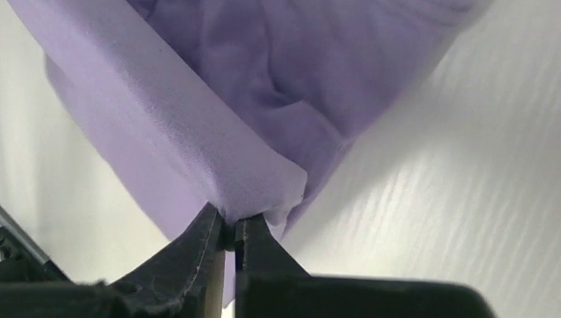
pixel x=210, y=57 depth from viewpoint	0.23 meters
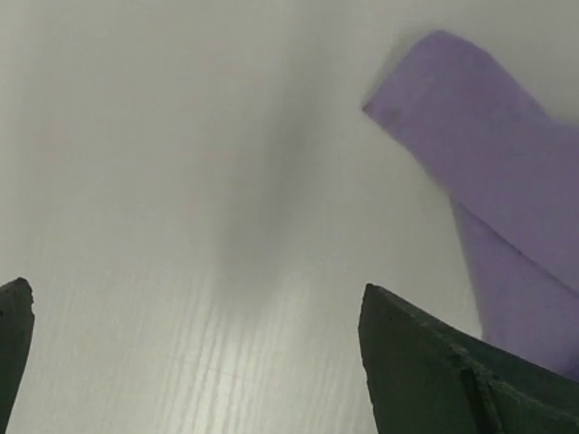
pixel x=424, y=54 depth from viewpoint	0.26 meters
